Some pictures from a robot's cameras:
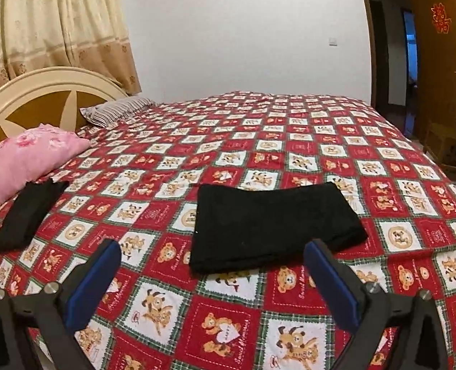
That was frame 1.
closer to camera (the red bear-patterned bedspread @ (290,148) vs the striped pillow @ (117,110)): red bear-patterned bedspread
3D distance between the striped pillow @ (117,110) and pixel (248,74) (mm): 1323
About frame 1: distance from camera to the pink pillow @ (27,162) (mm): 622
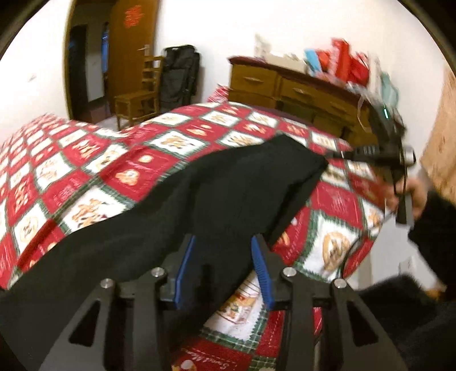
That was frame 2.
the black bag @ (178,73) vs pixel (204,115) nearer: pixel (204,115)
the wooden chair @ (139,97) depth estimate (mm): 1445
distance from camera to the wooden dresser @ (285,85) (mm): 832
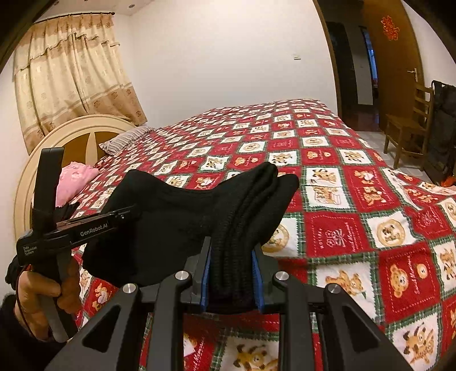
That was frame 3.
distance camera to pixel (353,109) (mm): 2738
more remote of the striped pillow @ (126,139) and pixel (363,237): striped pillow @ (126,139)
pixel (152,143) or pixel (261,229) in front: pixel (261,229)
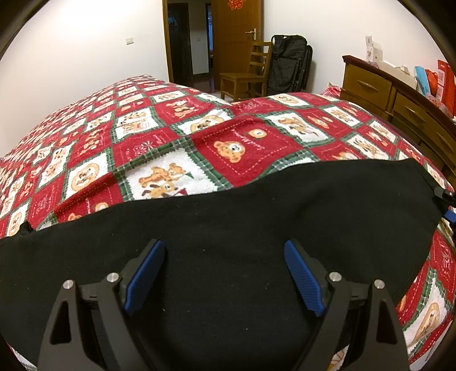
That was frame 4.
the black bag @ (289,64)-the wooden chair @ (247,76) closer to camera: black bag
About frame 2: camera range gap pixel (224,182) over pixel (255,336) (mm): 86
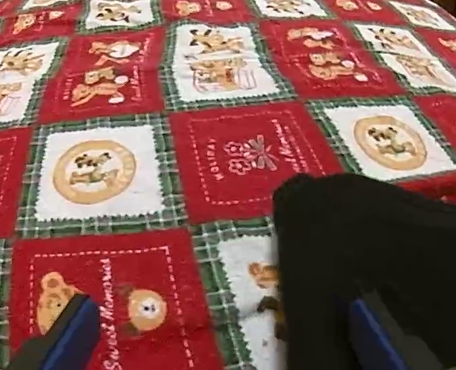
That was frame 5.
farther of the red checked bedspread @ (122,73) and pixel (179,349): red checked bedspread @ (122,73)
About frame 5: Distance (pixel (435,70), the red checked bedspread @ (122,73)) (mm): 292
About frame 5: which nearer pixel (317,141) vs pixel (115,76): pixel (317,141)
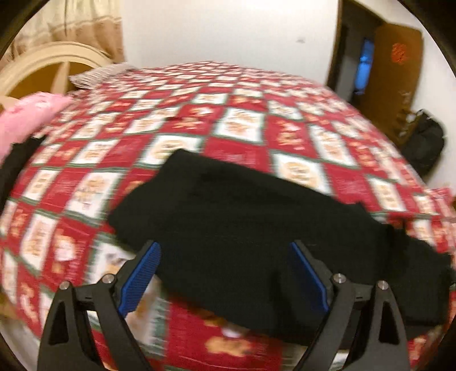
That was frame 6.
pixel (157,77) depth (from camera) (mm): 696
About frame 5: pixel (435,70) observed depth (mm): 324
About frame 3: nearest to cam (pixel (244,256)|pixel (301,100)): pixel (244,256)
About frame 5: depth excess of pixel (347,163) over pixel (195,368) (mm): 84
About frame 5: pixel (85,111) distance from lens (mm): 264
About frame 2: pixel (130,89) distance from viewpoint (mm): 1735
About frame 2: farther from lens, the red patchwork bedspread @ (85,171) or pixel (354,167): pixel (354,167)
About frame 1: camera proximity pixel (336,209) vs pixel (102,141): pixel (336,209)
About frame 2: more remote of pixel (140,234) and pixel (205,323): pixel (140,234)
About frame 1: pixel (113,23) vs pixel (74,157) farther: pixel (113,23)
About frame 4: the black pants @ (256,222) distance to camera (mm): 114
